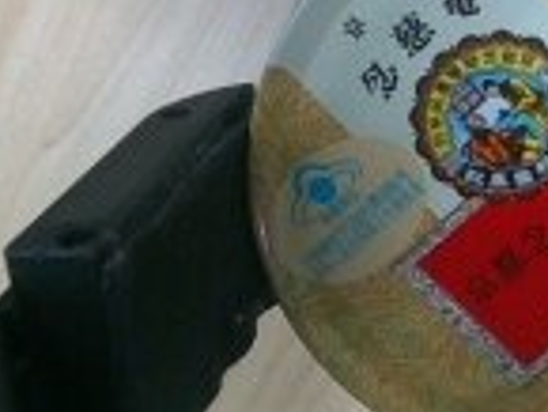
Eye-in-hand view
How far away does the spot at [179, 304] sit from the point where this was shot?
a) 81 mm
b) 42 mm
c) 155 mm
a
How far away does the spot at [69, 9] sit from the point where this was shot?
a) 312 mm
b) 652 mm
a
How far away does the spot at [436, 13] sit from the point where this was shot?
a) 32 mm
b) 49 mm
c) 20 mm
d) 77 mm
d
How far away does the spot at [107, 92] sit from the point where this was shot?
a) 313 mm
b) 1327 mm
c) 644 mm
a
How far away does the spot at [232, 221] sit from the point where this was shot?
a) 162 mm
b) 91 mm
b
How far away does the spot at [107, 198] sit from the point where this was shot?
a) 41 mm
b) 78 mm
b
